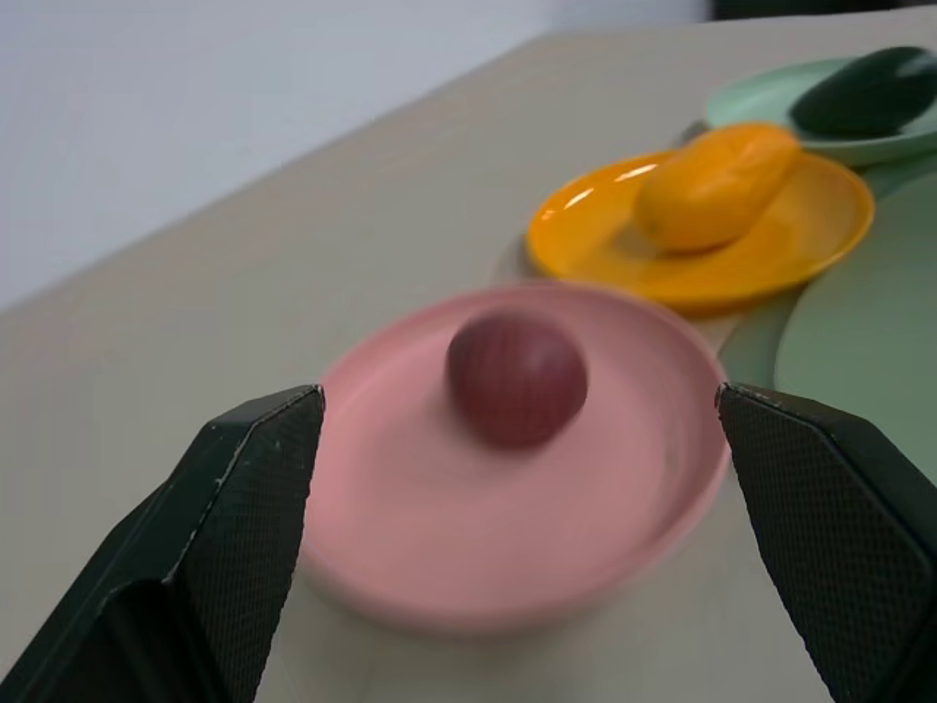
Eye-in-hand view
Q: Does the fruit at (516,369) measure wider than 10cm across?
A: No
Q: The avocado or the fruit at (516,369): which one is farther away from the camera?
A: The avocado is deeper.
